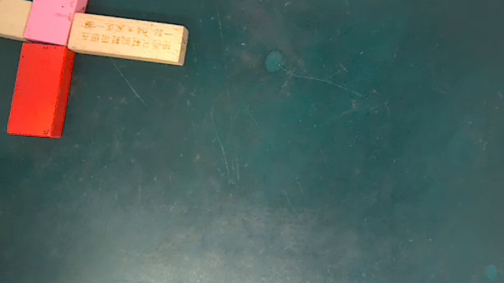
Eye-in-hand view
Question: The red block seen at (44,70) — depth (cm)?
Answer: 29.6 cm

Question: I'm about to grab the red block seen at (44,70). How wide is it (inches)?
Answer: 1.4 in

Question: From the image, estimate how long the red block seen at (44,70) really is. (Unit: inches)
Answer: 2.3 in

